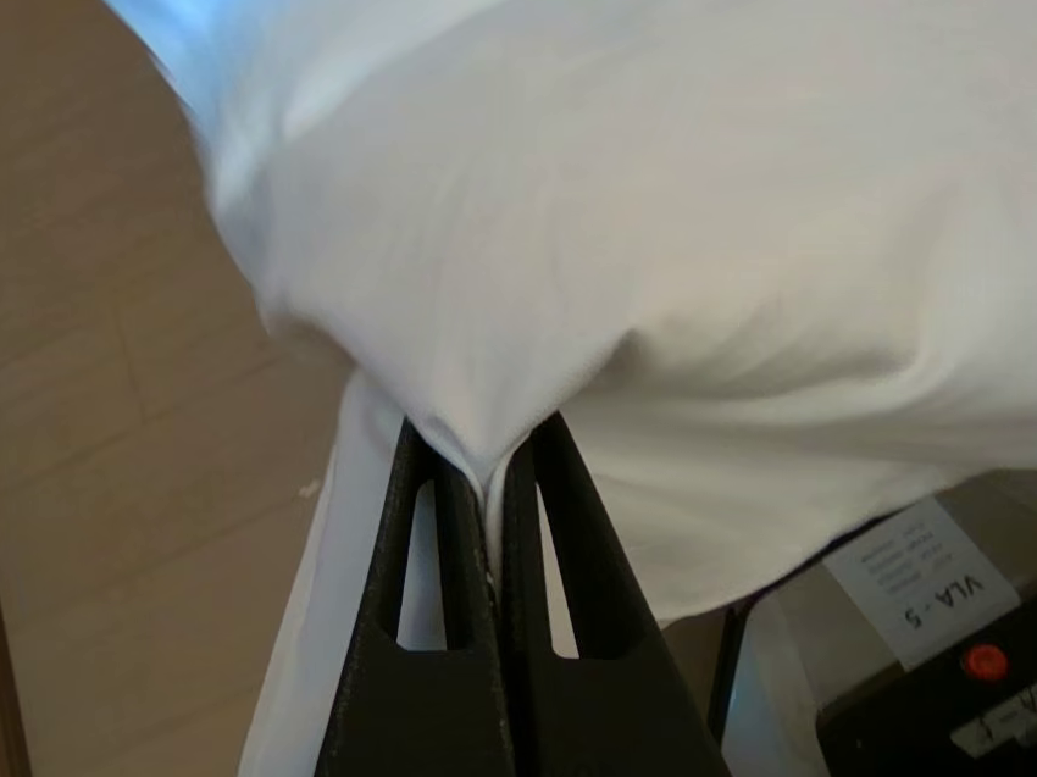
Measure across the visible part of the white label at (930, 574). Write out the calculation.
Real size ≈ 10.6 cm
Opposite edges: (870, 622), (972, 542)
Size in the image = √((972 - 870)² + (622 - 542)²) = 130 px
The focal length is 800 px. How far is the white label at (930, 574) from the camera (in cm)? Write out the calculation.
Depth = focal length × real size / size in the image = 800 × 10.6 / 130 = 65.2 cm
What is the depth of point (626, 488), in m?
0.135
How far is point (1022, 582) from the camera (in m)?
0.624
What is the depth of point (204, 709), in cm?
96.8
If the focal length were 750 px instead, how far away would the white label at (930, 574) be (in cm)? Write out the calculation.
Depth = focal length × real size / size in the image = 750 × 10.6 / 130 = 61.2 cm
